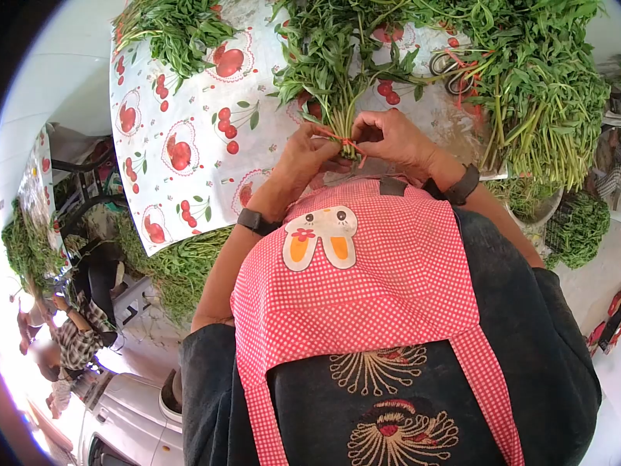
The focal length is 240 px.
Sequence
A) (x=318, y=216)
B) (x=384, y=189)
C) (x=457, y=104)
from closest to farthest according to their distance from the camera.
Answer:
(x=318, y=216) → (x=384, y=189) → (x=457, y=104)

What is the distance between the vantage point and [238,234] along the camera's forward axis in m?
0.298

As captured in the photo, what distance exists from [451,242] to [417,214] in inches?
1.69

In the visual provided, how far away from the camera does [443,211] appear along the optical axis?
19.2 cm

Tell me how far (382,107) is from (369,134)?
75 mm

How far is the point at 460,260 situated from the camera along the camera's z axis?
156mm

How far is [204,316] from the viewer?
274 mm

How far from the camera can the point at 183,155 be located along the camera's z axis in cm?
43.4

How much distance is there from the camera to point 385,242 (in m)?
0.191

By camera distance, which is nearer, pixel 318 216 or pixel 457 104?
pixel 318 216

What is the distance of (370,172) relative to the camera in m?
0.401

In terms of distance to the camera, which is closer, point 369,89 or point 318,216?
point 318,216

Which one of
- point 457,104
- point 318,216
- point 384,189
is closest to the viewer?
point 318,216

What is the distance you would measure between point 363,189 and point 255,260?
159 millimetres

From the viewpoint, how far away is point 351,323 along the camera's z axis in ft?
0.504

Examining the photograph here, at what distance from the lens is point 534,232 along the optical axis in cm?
121.3

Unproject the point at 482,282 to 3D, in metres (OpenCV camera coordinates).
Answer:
(0.136, 0.040, 0.153)

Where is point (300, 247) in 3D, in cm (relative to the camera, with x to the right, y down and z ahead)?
(-0.8, 1.1, 18.8)

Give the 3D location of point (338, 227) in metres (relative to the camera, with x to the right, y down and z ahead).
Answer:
(0.024, -0.005, 0.207)

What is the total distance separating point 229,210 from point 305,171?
22.5 centimetres

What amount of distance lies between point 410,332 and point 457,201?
21.3 centimetres

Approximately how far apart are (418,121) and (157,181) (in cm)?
56.1
